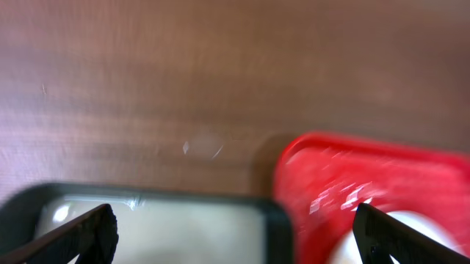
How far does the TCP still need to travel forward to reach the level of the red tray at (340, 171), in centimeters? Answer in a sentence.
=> Projected onto the approach axis, the distance from the fingertips to the red tray at (340, 171) comes to 13.9 centimeters.
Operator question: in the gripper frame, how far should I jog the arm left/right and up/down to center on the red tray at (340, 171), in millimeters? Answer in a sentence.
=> Move the gripper 112 millimeters to the right and 77 millimeters down.
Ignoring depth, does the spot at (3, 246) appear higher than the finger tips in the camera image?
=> No.
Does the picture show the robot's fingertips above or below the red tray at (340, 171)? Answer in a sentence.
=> In the picture, the robot's fingertips are below the red tray at (340, 171).
